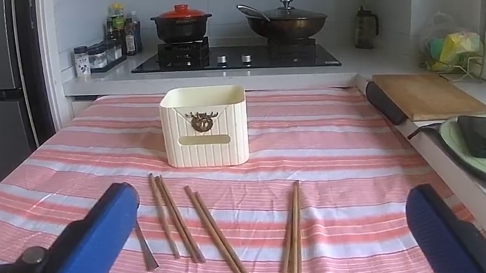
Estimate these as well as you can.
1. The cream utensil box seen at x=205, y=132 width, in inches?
6 in
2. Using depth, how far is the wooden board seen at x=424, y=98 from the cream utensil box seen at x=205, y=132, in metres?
0.51 m
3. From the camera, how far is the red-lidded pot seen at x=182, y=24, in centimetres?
122 cm
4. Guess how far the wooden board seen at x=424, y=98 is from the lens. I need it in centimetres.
73 cm
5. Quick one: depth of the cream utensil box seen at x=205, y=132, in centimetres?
59 cm
